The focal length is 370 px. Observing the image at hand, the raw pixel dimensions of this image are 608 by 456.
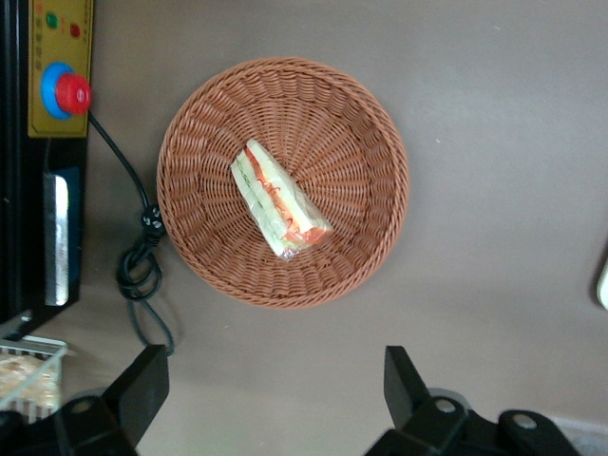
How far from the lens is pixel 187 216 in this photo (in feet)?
1.503

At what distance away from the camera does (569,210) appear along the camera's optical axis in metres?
0.481

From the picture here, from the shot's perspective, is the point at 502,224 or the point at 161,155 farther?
the point at 502,224

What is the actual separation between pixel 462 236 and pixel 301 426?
1.244 feet

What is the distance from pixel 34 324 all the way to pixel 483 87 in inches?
23.84

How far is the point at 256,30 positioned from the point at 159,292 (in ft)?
1.213

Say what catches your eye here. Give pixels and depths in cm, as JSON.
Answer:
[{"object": "basket", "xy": [379, 142], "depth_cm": 42.2}, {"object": "sandwich", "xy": [280, 202], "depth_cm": 38.4}]

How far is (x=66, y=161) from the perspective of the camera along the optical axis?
425mm

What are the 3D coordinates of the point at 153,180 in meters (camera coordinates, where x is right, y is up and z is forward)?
(-0.202, 0.070, 0.484)

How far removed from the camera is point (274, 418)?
575 millimetres

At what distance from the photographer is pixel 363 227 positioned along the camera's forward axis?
47.5 centimetres

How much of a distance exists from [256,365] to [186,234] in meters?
0.232

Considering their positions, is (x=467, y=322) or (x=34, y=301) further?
(x=467, y=322)

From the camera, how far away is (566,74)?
0.440 metres

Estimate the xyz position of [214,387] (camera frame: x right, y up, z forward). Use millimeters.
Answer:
(-142, -236, 563)

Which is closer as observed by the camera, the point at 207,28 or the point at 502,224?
the point at 207,28

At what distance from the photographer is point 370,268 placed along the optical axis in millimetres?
446

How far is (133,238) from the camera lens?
19.87 inches
